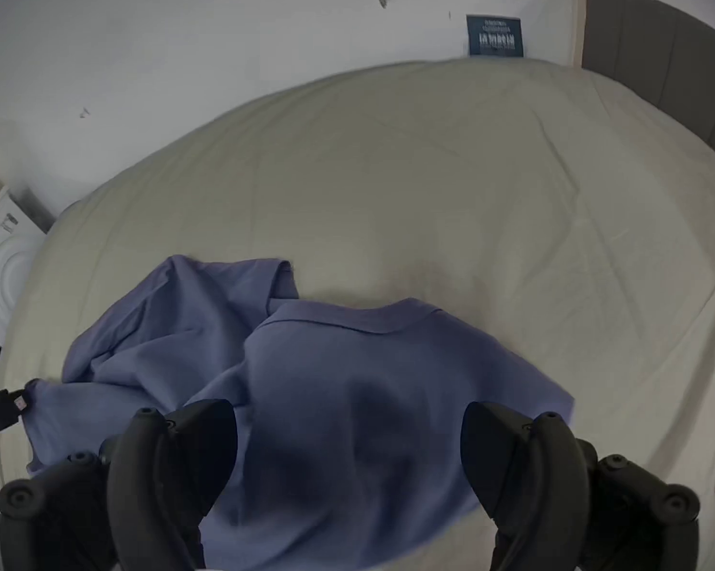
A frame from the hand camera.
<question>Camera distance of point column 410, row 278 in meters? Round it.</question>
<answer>0.20</answer>
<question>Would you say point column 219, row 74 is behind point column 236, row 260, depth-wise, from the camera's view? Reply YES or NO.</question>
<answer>YES</answer>
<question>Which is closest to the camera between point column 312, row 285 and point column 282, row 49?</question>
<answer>point column 312, row 285</answer>
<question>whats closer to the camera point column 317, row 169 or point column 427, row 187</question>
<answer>point column 427, row 187</answer>
